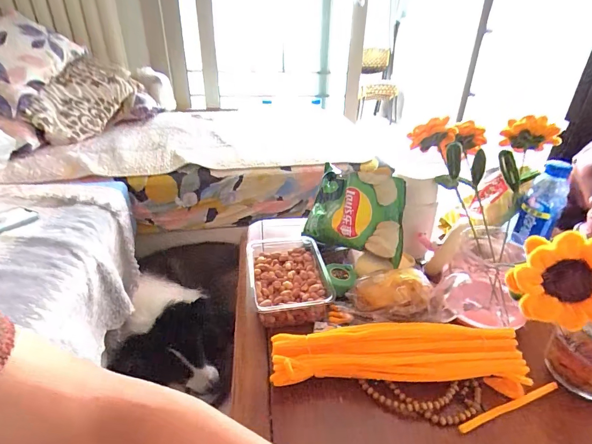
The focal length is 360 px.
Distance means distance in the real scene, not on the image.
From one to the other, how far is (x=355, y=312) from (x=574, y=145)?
156.8 cm

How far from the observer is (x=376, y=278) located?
507 millimetres

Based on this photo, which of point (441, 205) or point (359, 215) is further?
point (441, 205)

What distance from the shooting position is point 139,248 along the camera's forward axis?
113.0 cm

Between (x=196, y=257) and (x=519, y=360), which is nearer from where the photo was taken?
(x=519, y=360)

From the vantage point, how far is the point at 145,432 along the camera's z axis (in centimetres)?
24.2

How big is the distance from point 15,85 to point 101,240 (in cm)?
68.6

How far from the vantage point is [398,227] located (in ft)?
1.82

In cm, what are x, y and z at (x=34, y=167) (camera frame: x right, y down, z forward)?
(-74.9, -15.7, 102.2)

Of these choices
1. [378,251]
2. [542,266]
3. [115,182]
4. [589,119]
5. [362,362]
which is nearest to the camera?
[542,266]

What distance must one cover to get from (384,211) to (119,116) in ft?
4.02

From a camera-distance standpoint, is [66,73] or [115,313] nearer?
[115,313]

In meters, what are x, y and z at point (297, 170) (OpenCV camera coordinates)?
(0.004, -0.171, 1.180)

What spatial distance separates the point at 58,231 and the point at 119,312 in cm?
21.3

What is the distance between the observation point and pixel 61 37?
125.0cm

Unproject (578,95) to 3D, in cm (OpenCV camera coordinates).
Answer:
(109.1, -48.7, 137.8)

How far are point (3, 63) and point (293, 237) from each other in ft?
3.32

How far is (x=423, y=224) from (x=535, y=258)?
0.35m

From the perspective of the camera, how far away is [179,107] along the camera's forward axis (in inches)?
63.24

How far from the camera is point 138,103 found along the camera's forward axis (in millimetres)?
1390

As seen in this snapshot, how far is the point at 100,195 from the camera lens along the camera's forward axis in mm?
876

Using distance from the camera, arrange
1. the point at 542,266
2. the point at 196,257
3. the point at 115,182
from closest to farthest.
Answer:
the point at 542,266, the point at 115,182, the point at 196,257

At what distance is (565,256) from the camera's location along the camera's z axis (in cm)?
27.7
